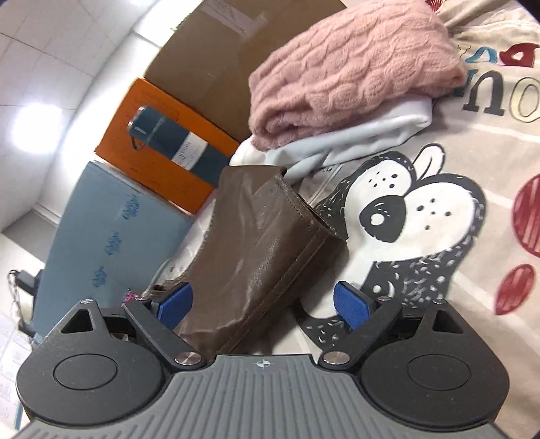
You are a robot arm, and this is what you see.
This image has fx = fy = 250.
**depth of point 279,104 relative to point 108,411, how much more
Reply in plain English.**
Around 0.183 meters, I think.

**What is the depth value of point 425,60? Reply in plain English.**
About 0.117 meters.

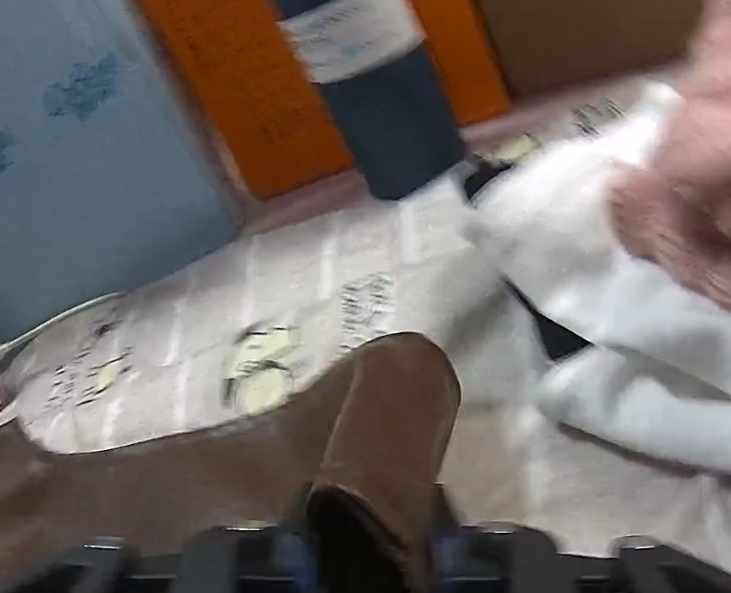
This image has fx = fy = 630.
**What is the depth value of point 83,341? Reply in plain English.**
About 0.382 meters.

